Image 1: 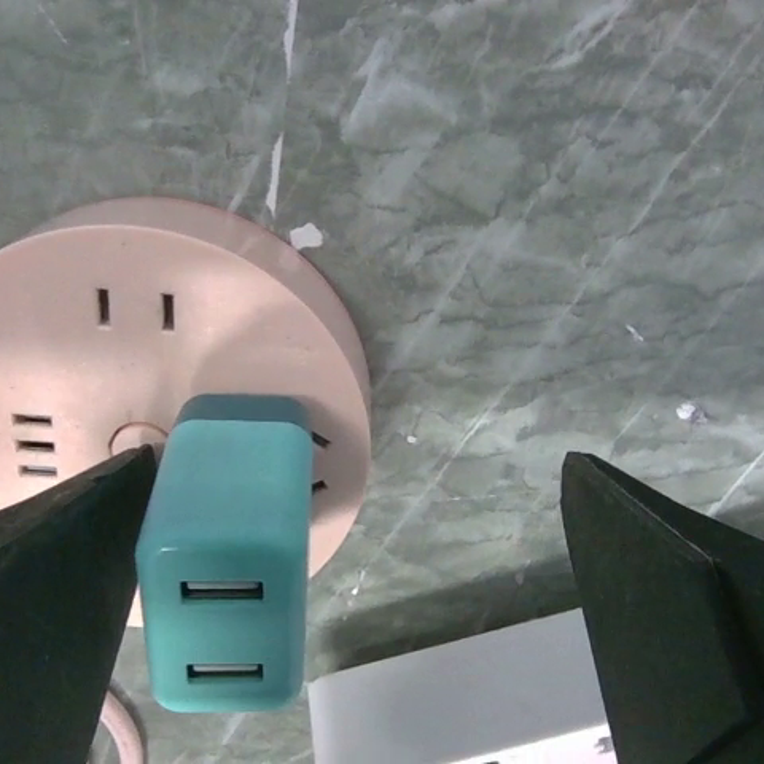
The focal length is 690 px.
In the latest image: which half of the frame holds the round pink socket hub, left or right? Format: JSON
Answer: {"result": "left"}
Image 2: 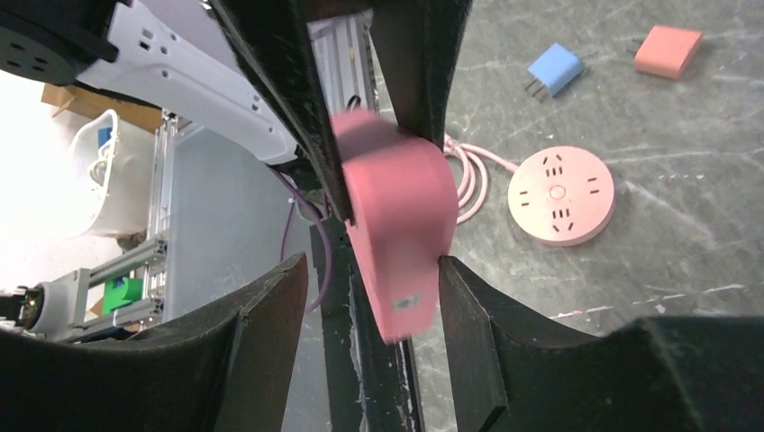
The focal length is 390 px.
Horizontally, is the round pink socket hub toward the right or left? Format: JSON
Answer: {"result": "right"}
